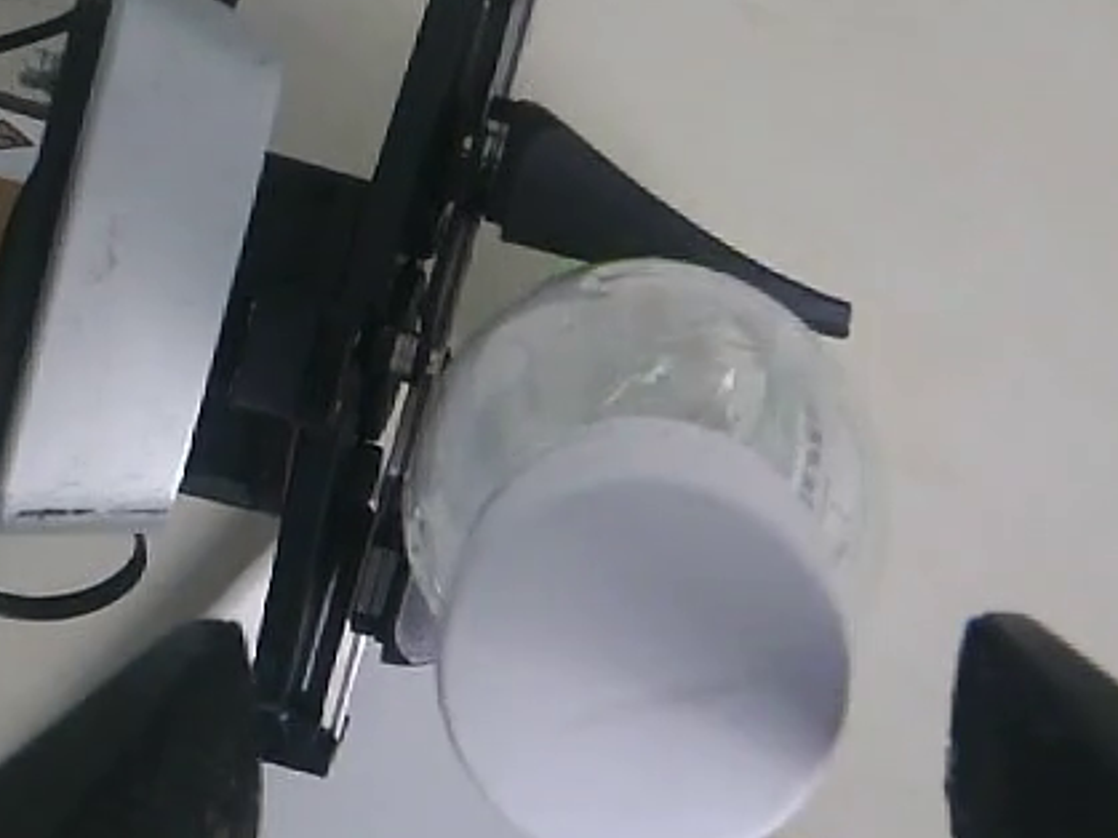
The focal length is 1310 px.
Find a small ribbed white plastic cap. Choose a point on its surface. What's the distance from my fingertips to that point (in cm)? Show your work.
Where the fingertips would meet: pixel (611, 713), depth ~ 12.0 cm
Small ribbed white plastic cap: pixel (641, 655), depth ~ 11.6 cm
Forward = object depth - fingertip depth = 11.6 - 12.0 = -0.4 cm
Right of the fingertips ~ 0.3 cm
Down from the fingertips ~ -0.6 cm
Distance = sqrt(forward**2 + right**2 + down**2) = sqrt((-0.4)**2 + 0.3**2 + (-0.6)**2) = 0.8 cm
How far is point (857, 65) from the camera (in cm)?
36.5
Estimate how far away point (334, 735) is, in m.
0.233
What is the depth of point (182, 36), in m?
0.152
